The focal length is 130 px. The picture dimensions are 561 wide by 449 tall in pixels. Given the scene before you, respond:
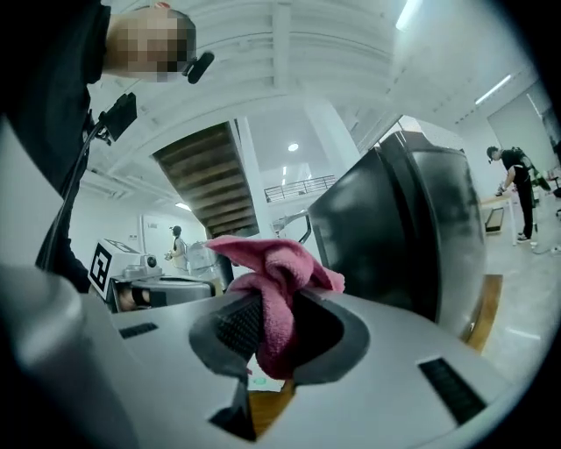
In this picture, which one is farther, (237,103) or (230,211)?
(230,211)

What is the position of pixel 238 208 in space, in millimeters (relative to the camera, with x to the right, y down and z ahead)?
(-817, -284, 2656)

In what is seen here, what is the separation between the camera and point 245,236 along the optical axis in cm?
189.2

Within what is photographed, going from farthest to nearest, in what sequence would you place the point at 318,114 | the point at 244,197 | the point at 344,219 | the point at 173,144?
the point at 244,197 > the point at 173,144 > the point at 318,114 > the point at 344,219

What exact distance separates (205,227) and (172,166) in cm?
152.8

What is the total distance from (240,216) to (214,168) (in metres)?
1.152

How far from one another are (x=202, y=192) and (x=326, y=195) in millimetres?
2468

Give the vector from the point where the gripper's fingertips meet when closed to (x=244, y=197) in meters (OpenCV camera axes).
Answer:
(-0.680, -0.538, 2.466)

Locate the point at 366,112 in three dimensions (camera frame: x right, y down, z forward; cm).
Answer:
(375.7, -465.7, 403.7)

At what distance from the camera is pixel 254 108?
129.7 cm

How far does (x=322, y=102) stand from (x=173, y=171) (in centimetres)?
242.5

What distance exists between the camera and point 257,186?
1.283 meters

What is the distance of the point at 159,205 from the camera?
2687mm

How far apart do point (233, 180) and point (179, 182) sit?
101.2 centimetres

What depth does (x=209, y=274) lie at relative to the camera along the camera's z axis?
189.7 cm

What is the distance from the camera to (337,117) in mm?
1126

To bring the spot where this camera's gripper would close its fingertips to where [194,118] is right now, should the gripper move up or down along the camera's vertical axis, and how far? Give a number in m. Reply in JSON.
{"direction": "up", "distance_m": 1.274}

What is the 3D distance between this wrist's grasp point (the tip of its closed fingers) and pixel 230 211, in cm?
286.5

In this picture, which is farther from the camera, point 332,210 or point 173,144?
point 173,144

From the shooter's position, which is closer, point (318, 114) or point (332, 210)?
point (332, 210)

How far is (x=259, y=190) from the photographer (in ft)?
4.197

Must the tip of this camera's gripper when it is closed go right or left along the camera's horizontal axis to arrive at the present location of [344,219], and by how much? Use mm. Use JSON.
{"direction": "right", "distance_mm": 151}

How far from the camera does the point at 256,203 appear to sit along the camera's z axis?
49.66 inches

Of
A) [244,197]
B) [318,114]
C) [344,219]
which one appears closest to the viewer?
[344,219]

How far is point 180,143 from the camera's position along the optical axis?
1.531 m

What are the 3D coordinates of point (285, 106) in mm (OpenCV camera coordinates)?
(86, -1455, 1355)

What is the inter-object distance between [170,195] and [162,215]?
2.307 feet
